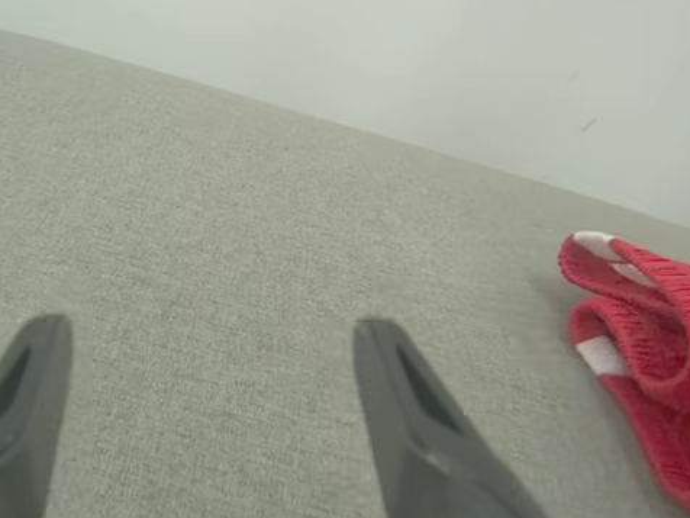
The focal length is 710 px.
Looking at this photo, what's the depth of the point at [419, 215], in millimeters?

367 mm

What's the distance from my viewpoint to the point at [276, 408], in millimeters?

224 mm

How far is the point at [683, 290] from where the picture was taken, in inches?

10.7 in

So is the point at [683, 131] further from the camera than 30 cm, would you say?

yep

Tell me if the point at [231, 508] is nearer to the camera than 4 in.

nope

